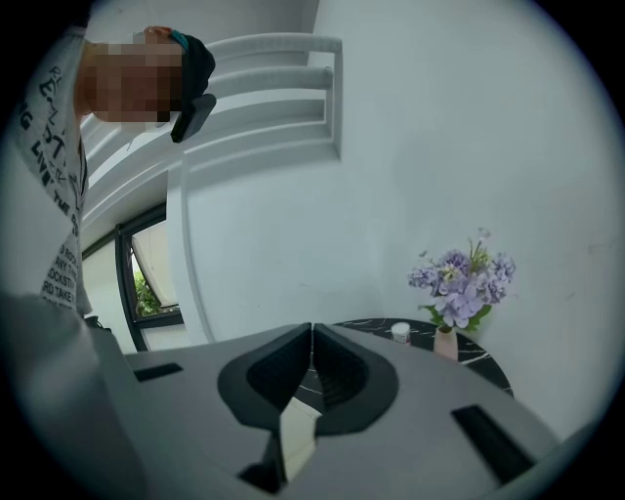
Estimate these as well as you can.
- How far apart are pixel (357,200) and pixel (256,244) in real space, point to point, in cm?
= 59.3
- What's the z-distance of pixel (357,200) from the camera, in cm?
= 78.0
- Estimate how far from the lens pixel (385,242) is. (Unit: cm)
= 64.0
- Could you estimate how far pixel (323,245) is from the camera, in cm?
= 75.7
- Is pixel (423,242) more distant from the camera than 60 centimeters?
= No.
